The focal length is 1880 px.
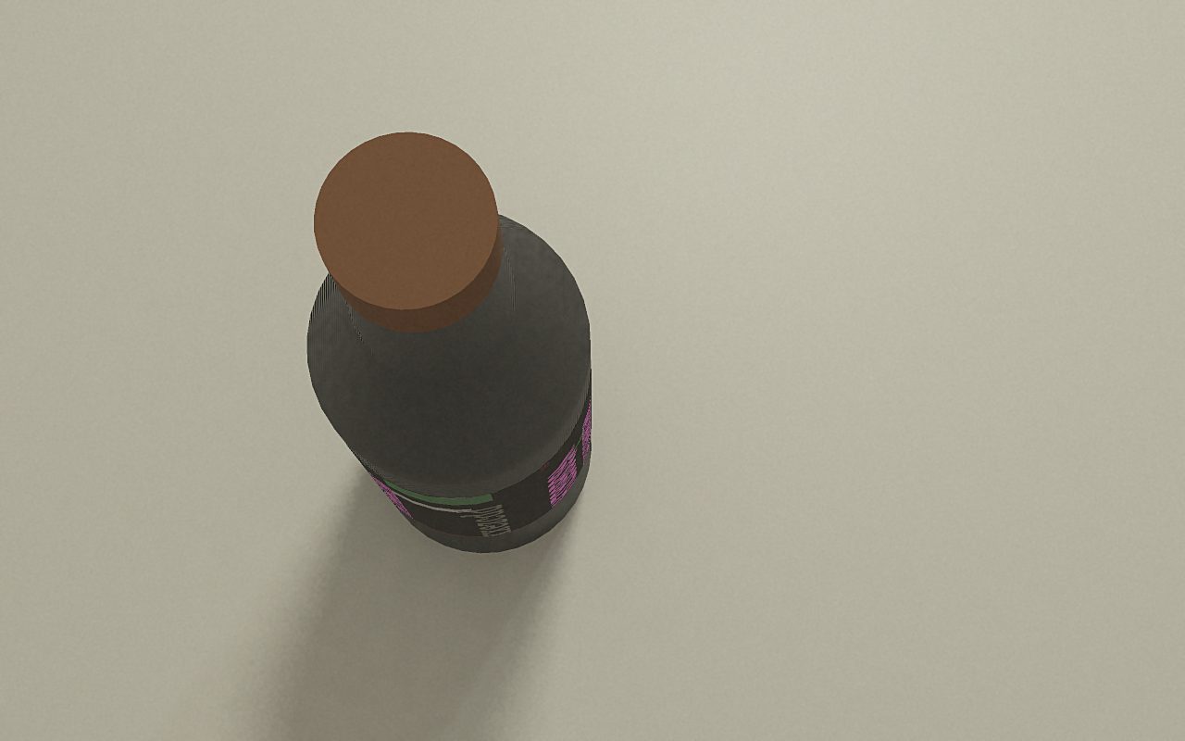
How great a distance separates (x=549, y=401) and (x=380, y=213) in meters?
0.09

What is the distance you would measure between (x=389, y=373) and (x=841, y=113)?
237 millimetres

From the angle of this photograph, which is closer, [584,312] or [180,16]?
[584,312]

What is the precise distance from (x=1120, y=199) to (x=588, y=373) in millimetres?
217

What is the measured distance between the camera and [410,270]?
0.30 meters

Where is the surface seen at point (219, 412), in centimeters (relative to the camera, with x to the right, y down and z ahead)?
(-10.6, 1.2, 53.5)

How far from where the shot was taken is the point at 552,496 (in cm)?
46.9

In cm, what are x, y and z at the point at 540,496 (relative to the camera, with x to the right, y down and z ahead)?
(-1.3, 3.0, 45.3)

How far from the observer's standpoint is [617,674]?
0.52 m

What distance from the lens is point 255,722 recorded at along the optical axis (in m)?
0.52

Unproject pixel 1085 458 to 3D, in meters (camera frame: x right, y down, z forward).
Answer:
(0.139, 0.025, 0.532)

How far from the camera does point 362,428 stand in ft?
1.26

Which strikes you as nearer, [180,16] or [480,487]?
[480,487]

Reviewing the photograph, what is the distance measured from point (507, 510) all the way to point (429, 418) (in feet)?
0.28

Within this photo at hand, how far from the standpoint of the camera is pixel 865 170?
54.9cm

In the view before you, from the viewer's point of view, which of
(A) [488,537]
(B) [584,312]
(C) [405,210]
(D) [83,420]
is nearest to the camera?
(C) [405,210]

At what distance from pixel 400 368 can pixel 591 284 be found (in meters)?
0.20

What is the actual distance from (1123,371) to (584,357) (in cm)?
20.9

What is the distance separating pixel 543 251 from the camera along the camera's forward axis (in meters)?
0.39

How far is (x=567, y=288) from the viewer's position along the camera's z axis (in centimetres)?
39.2

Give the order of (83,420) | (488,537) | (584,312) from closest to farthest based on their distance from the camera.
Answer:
(584,312)
(488,537)
(83,420)

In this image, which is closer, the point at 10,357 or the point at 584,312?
the point at 584,312

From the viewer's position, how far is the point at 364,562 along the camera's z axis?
1.727 ft
